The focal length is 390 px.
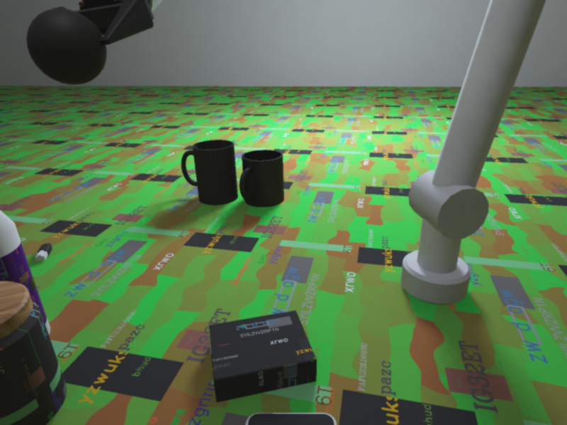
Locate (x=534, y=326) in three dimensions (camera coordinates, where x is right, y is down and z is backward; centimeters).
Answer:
(27.1, 12.4, -42.1)

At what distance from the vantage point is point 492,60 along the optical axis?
37.0 centimetres

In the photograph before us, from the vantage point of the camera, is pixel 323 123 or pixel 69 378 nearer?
pixel 69 378

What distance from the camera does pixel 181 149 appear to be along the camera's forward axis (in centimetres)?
114.3

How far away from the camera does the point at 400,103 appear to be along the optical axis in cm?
181.2

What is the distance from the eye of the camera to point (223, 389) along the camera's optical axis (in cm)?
33.8

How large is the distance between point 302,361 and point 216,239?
314 millimetres

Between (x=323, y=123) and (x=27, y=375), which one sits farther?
(x=323, y=123)

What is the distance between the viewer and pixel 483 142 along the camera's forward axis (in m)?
0.40

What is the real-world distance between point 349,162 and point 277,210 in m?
0.34

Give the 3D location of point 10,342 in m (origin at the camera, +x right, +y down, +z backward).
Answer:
(-0.199, 0.095, -0.284)

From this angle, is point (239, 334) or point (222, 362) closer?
point (222, 362)

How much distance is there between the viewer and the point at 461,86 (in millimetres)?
2306

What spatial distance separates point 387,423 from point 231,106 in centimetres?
169.0

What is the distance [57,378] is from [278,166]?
18.99 inches

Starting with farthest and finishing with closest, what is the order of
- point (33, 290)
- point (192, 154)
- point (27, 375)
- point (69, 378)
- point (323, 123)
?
point (323, 123) → point (192, 154) → point (33, 290) → point (69, 378) → point (27, 375)

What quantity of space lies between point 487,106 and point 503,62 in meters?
0.04

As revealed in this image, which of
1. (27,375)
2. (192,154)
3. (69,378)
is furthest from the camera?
(192,154)

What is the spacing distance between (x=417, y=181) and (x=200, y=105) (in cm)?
159.8

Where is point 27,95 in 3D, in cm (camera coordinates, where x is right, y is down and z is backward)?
(-159.4, -73.2, -242.9)

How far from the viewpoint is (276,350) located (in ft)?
1.19

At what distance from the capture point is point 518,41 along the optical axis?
360 millimetres

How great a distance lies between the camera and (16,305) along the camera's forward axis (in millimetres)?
293
